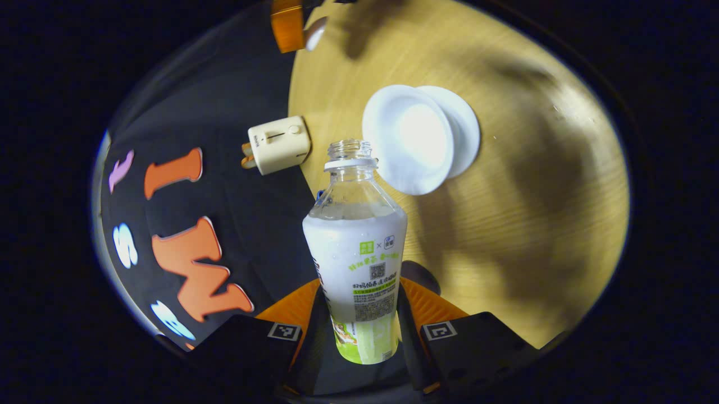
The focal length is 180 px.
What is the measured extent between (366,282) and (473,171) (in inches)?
6.38

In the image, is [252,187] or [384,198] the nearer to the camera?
[384,198]

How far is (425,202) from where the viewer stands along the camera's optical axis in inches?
8.96

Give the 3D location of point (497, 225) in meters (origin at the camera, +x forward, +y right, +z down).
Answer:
(0.152, 0.151, 0.026)

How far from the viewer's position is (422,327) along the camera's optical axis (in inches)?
2.42

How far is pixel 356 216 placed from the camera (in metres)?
0.084

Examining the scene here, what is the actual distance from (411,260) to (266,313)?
10.62 inches

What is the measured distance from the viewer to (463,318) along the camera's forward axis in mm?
60

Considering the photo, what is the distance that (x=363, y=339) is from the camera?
0.098 meters

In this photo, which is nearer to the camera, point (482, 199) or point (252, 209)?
point (482, 199)

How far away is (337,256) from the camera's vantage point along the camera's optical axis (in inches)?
3.26

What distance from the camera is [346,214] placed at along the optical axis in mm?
86

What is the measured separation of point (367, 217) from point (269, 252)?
555mm

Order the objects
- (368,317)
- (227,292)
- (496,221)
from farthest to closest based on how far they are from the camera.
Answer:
1. (227,292)
2. (496,221)
3. (368,317)

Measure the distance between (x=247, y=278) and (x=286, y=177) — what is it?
0.398 m

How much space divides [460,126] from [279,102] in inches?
25.41

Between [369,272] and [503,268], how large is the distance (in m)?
0.189

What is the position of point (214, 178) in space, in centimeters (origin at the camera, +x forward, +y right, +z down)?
(42.7, -45.4, -9.7)

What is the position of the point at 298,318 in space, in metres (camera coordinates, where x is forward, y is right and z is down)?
(0.076, -0.033, 0.071)

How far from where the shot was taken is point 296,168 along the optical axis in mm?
612

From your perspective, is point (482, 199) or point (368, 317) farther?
point (482, 199)

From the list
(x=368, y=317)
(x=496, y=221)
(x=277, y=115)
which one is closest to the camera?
(x=368, y=317)

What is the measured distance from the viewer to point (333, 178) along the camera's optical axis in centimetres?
10.2
